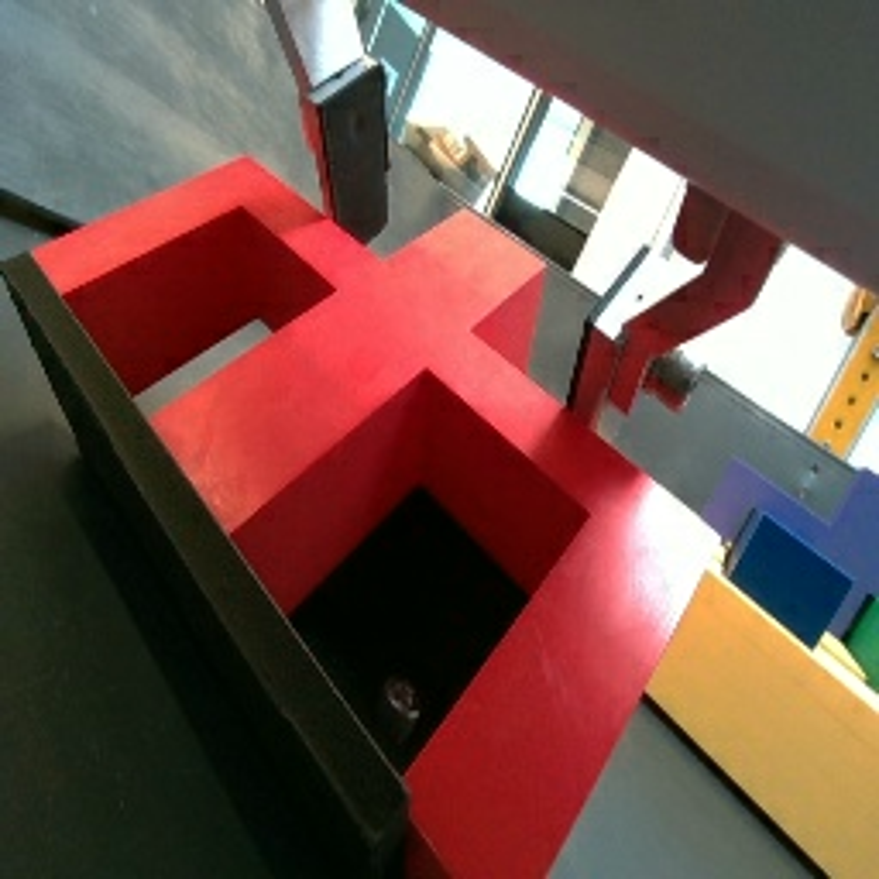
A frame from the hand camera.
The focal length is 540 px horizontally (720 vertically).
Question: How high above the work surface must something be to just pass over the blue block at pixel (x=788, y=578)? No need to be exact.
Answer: 78 millimetres

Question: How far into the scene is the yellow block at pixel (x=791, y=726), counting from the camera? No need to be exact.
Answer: 210 millimetres

